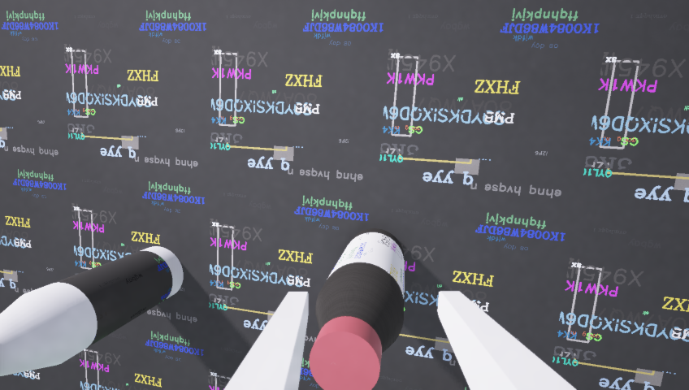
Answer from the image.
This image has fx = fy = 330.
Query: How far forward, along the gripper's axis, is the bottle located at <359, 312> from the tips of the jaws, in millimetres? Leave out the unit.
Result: 52
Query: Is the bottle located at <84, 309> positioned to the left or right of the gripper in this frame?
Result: left
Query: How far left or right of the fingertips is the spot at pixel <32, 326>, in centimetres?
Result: left: 19.5
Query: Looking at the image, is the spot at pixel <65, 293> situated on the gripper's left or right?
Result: left
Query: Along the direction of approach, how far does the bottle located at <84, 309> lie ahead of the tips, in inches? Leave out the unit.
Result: 4.6
